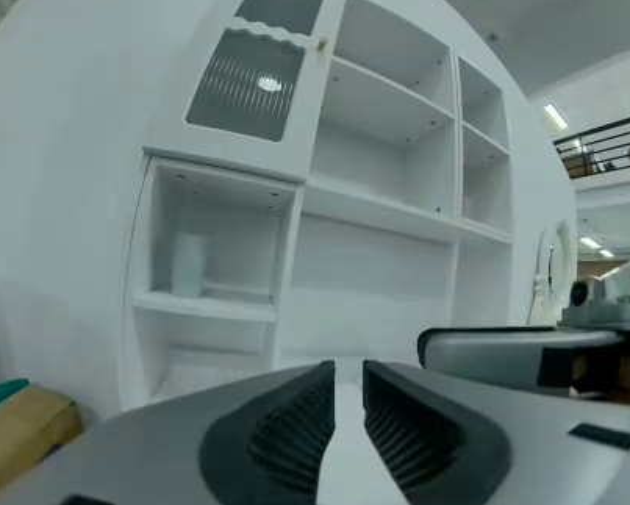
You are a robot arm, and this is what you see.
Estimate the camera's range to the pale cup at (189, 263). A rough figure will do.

420 mm.

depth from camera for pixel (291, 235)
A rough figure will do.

424 mm.

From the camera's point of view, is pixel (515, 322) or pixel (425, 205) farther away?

Pixel (515, 322).

